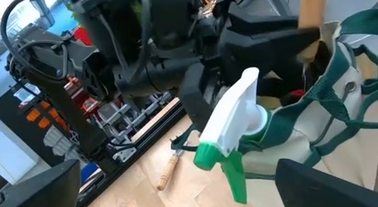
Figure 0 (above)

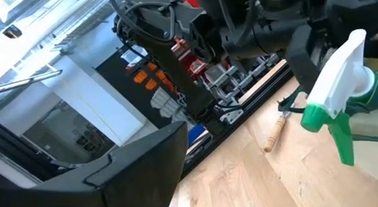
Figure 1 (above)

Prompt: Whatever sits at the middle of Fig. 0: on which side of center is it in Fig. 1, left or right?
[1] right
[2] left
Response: 1

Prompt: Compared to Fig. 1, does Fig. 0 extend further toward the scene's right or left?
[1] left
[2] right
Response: 2

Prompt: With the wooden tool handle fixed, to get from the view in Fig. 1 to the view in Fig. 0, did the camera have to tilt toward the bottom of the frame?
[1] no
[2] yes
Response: 1

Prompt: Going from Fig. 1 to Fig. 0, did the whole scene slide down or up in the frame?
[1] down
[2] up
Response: 1

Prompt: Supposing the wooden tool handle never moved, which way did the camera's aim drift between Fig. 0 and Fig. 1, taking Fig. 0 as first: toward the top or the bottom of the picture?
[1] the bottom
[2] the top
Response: 1

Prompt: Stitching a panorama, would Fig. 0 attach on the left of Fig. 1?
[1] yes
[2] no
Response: 2

